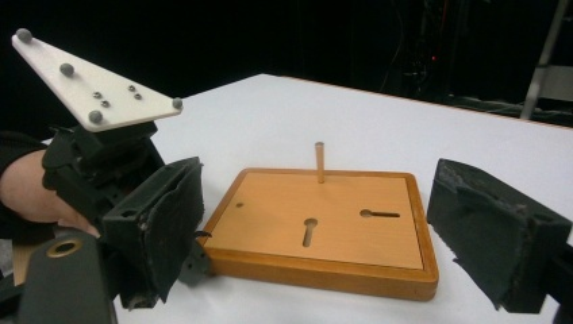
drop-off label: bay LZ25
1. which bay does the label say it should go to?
bay LZ25
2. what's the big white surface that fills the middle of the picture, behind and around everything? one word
table
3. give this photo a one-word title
pegboard
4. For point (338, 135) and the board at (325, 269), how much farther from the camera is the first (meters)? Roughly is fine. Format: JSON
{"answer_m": 0.22}
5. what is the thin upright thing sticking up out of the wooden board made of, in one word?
wood
